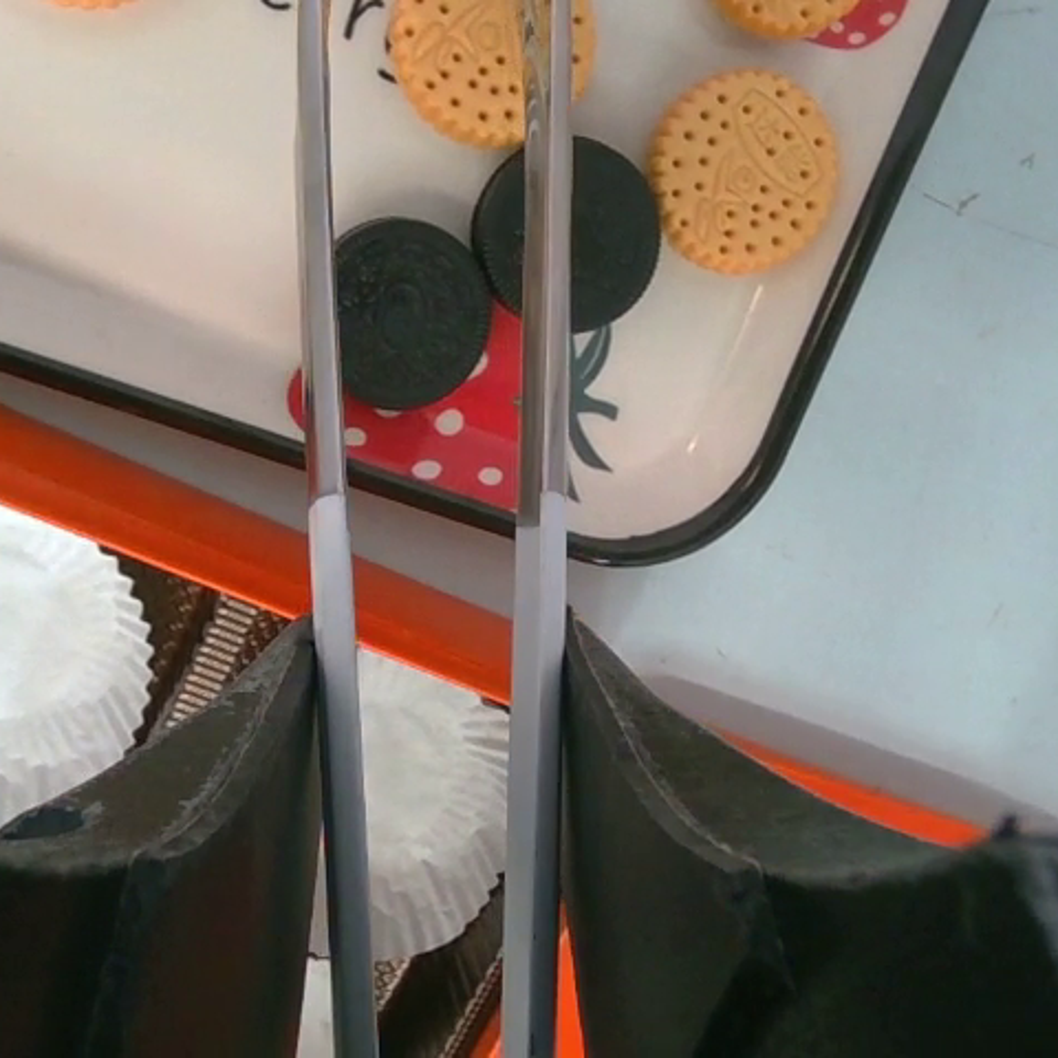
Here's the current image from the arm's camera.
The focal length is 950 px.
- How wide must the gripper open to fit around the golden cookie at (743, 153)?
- Looks like 4.6 centimeters.
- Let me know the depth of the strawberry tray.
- Close to 22.0 centimeters.
